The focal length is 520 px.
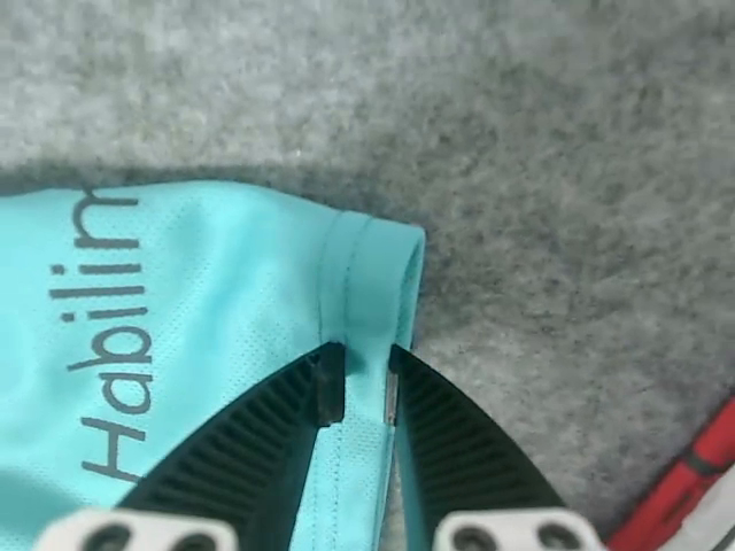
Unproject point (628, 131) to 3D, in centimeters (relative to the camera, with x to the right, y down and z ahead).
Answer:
(5.1, -2.9, 10.5)

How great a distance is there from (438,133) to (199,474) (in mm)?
78

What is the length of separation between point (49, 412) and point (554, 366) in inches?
5.04

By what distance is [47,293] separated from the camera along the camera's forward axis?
0.383 ft

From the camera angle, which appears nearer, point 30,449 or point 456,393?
point 456,393

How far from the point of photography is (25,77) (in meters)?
0.106

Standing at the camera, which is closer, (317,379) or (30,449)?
(317,379)

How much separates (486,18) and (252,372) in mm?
93

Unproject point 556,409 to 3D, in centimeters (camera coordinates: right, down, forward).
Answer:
(4.6, 3.5, 13.6)

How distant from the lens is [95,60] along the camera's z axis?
0.104 m

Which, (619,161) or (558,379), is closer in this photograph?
(619,161)

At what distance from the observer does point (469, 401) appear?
0.350 ft

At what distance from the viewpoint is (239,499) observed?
0.274 feet

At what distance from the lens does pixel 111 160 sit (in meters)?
0.112

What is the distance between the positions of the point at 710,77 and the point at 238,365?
11.8cm

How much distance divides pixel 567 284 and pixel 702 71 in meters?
0.050

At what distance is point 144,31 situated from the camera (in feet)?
0.332

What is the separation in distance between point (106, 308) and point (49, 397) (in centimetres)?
3.2

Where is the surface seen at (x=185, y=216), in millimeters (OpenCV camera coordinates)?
(-41, -13, 110)

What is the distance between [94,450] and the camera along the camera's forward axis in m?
0.138

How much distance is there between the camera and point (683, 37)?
0.098m
